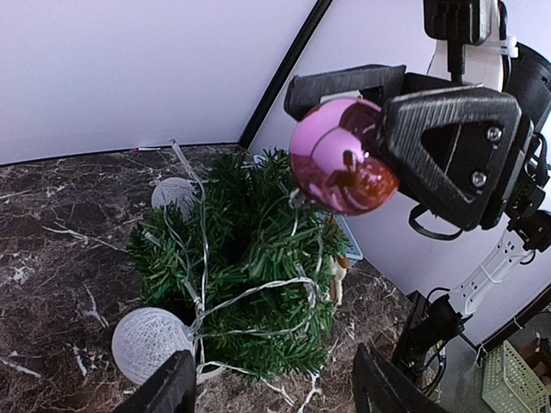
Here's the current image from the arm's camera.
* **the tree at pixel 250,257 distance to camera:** 7 inches
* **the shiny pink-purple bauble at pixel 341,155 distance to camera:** 4 inches
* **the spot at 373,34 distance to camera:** 27 inches
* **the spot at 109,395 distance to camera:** 10 inches
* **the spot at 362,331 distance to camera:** 21 inches
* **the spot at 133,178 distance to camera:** 22 inches
